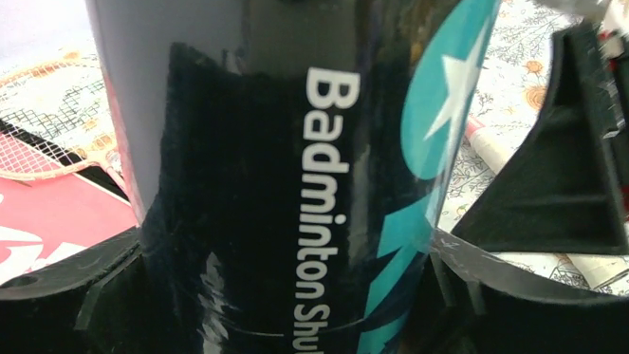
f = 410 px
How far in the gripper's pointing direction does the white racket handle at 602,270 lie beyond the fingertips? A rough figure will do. Roughly 46 mm.
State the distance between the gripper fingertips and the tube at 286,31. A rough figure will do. Roughly 105 mm.
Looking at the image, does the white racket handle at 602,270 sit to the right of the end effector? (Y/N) Y.
